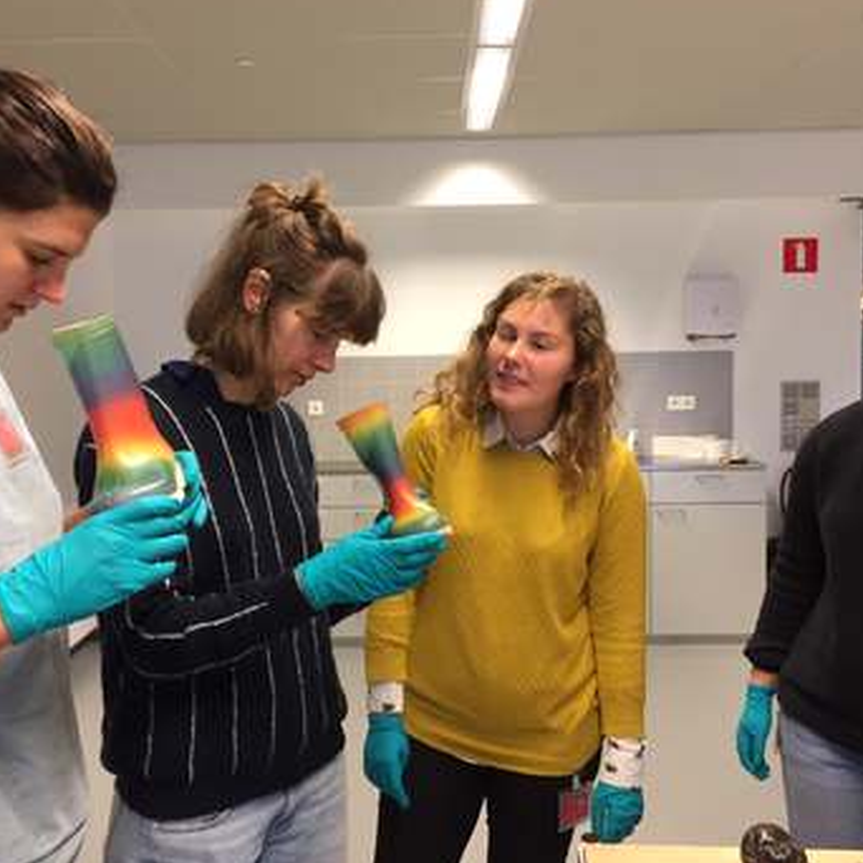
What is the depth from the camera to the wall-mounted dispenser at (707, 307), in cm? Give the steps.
Opposite edges: (710, 272), (710, 340)
Physical size across the line of sight ≈ 37.2 cm
Apparent size = 340 - 272 = 68 px
Focal length ≈ 960 px
Distance from the camera = focal length × physical size / apparent size = 960 × 37.2 / 68 = 525.2 cm
